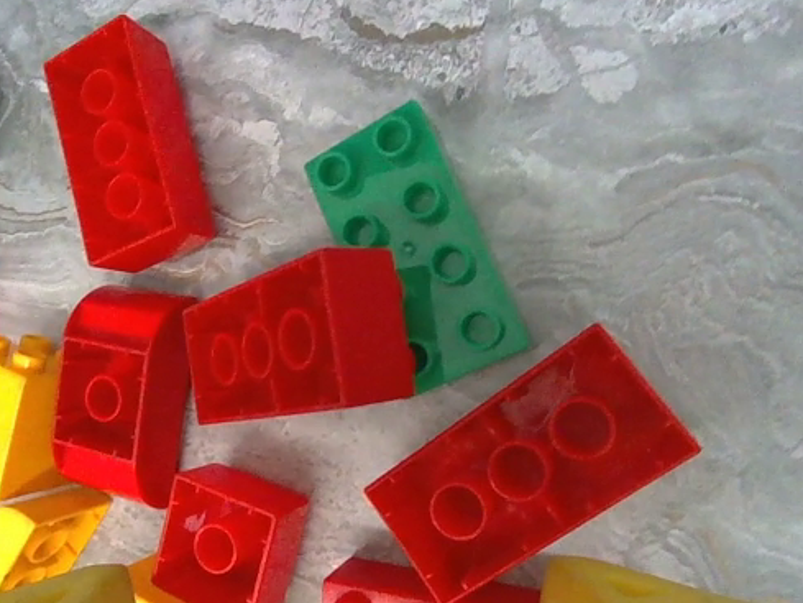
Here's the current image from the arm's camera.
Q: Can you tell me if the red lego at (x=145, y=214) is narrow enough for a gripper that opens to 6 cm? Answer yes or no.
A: yes
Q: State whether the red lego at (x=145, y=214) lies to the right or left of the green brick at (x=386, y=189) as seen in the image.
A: left
